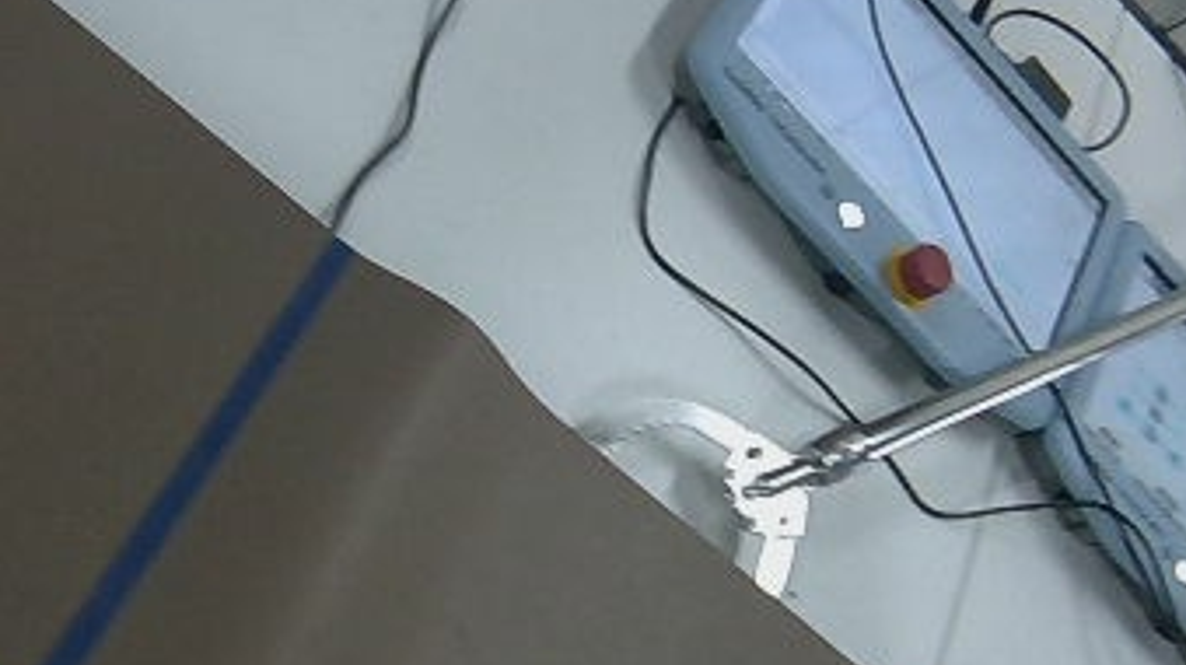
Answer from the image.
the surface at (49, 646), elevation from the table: 0.0 centimetres.
